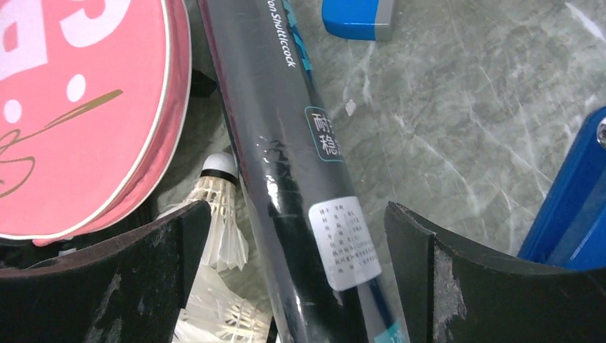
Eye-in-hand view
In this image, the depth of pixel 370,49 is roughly 9.1 inches.
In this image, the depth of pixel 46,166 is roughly 8.7 inches.
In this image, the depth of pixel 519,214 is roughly 7.4 inches.
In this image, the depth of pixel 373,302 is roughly 5.8 inches.
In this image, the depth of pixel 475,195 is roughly 7.7 inches.
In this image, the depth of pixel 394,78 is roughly 8.8 inches.
